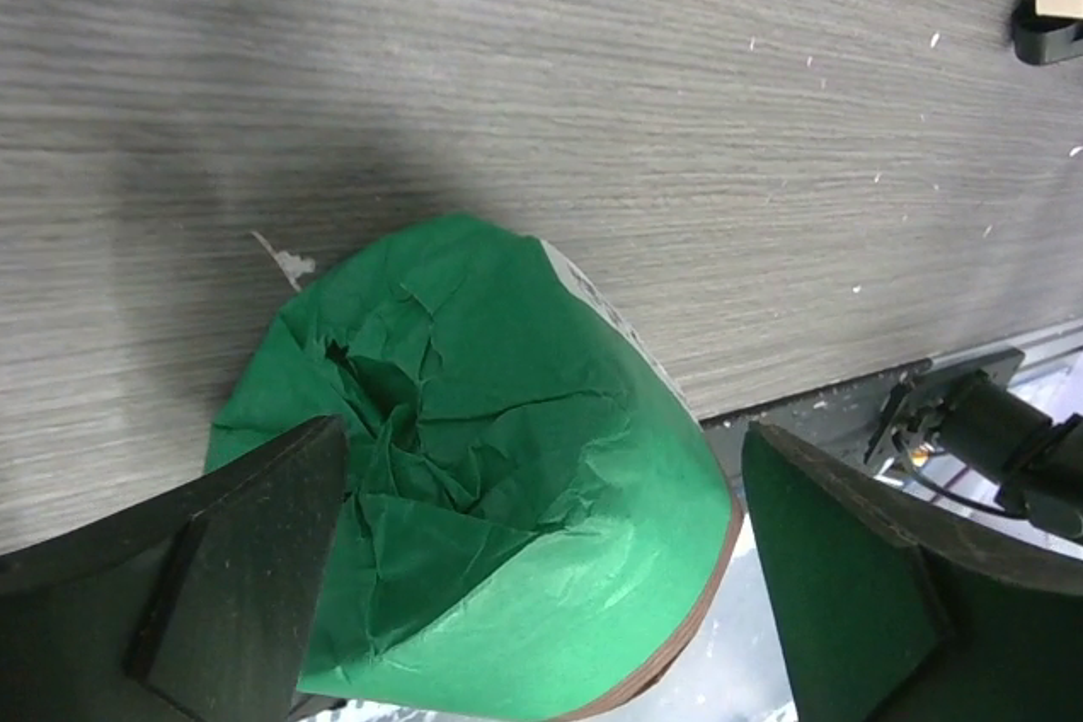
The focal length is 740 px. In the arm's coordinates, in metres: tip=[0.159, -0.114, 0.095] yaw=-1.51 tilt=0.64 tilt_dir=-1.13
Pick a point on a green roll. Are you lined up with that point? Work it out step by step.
Green roll: at (542, 521)
Where the gripper would land if lowered straight down: (539, 422)
Gap right in the picture ≈ -0.010 m
Gap up in the picture ≈ -0.006 m
Picture right, in the arm's axes = (cos(yaw), sin(yaw)) = (cos(-1.51), sin(-1.51)) = (0.061, -0.998)
Picture up, in the arm's axes = (-sin(yaw), cos(yaw)) = (0.998, 0.061)
Move = gap right × picture right + gap up × picture up = -0.010 × (0.061, -0.998) + (-0.006) × (0.998, 0.061) = (-0.007, 0.010) m
Goal = tip + move = (0.159, -0.114) + (-0.007, 0.010) = (0.152, -0.104) m
Distance to move = √((-0.007)² + 0.010²) = 0.012 m
Lined up (within 0.02 m)? 0.012 < 0.02, so yes
